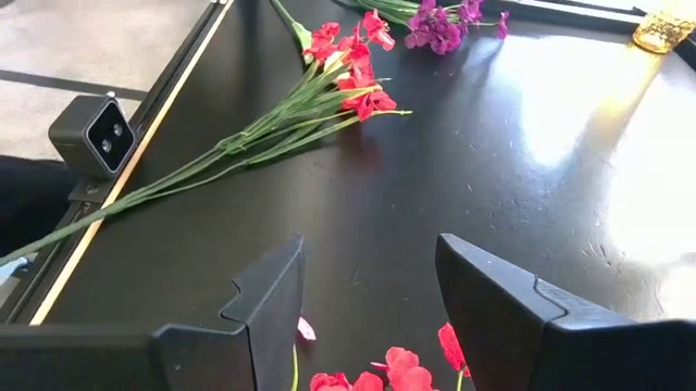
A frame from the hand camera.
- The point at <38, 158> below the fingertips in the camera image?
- No
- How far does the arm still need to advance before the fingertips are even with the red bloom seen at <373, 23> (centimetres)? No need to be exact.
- 26cm
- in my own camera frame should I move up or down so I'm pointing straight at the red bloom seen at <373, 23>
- Up
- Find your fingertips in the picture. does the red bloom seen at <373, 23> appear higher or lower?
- Higher
